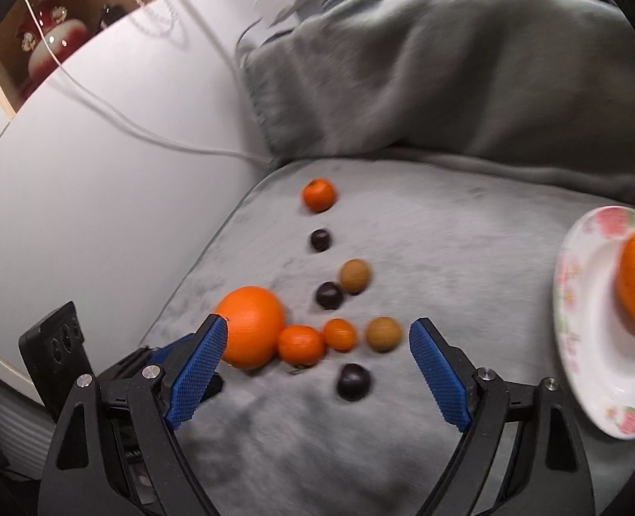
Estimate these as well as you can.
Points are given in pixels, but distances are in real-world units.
The distance from point 525,240 to point 217,386 is 30.2 centimetres.
The distance from the camera to point 406,444 comes out to 12.8 centimetres.
Seen from the camera, point 298,389 lies at a depth of 18.6 centimetres.
